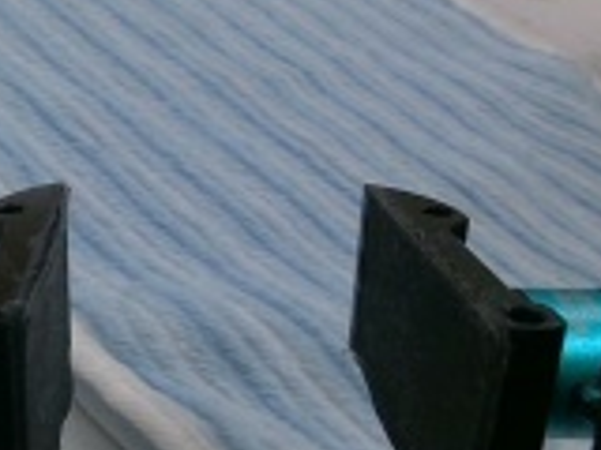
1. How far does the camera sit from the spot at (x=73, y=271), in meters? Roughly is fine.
0.18 m
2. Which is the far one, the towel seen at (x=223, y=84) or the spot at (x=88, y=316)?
the towel seen at (x=223, y=84)
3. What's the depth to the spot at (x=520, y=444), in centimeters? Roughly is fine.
8 cm
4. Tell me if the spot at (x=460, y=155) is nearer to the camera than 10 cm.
no
